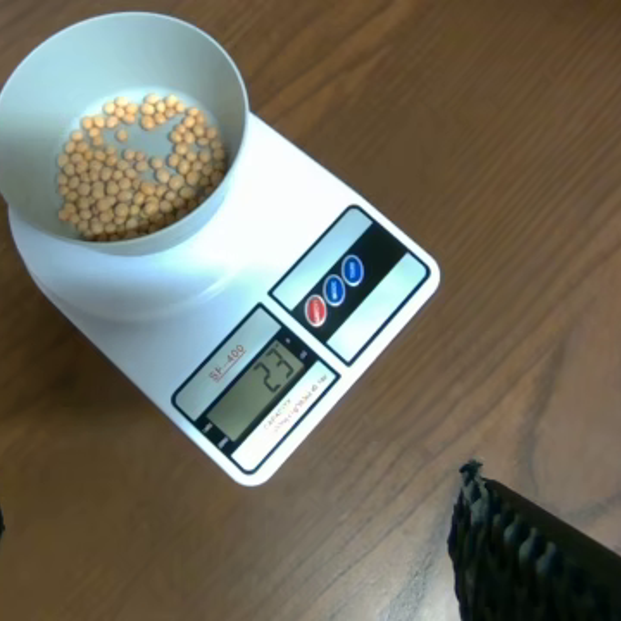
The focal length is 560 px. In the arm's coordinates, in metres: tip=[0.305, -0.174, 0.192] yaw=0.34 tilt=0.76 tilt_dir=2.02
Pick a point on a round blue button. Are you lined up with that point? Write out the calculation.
Round blue button: at (352, 264)
Going straight down, the gripper lands at: (267, 490)
Error right in the picture ≈ 0.045 m
Error up in the picture ≈ 0.112 m
Picture right, in the arm's axes = (cos(yaw), sin(yaw)) = (cos(0.34), sin(0.34)) = (0.943, 0.333)
Picture up, in the arm's axes = (-sin(yaw), cos(yaw)) = (-0.333, 0.943)
Move = error right × picture right + error up × picture up = 0.045 × (0.943, 0.333) + 0.112 × (-0.333, 0.943) = (0.005, 0.121) m
Goal = tip + move = (0.305, -0.174) + (0.005, 0.121) = (0.310, -0.053) m
Length of the move = √(0.005² + 0.121²) = 0.121 m
Lined up (within 0.02 m)? 0.121 ≥ 0.02, so no
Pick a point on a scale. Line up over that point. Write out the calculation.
Scale: at (245, 319)
Going straight down, the gripper lands at: (267, 490)
Error right in the picture ≈ -0.010 m
Error up in the picture ≈ 0.083 m
Picture right, in the arm's axes = (cos(yaw), sin(yaw)) = (cos(0.34), sin(0.34)) = (0.943, 0.333)
Picture up, in the arm's axes = (-sin(yaw), cos(yaw)) = (-0.333, 0.943)
Move = error right × picture right + error up × picture up = -0.010 × (0.943, 0.333) + 0.083 × (-0.333, 0.943) = (-0.037, 0.075) m
Goal = tip + move = (0.305, -0.174) + (-0.037, 0.075) = (0.268, -0.099) m
Length of the move = √((-0.037)² + 0.075²) = 0.084 m
Lined up already (within 0.02 m)? 0.084 ≥ 0.02, so no
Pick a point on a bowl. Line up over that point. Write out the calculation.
Bowl: at (126, 54)
Going straight down, the gripper lands at: (267, 490)
Error right in the picture ≈ -0.066 m
Error up in the picture ≈ 0.208 m
Picture right, in the arm's axes = (cos(yaw), sin(yaw)) = (cos(0.34), sin(0.34)) = (0.943, 0.333)
Picture up, in the arm's axes = (-sin(yaw), cos(yaw)) = (-0.333, 0.943)
Move = error right × picture right + error up × picture up = -0.066 × (0.943, 0.333) + 0.208 × (-0.333, 0.943) = (-0.132, 0.174) m
Goal = tip + move = (0.305, -0.174) + (-0.132, 0.174) = (0.173, 0.000) m
Length of the move = √((-0.132)² + 0.174²) = 0.218 m
Lined up already (within 0.02 m)? 0.218 ≥ 0.02, so no
